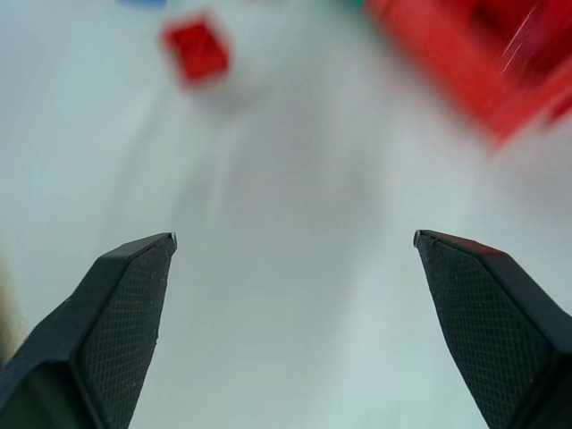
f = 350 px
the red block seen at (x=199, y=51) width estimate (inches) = 1.2
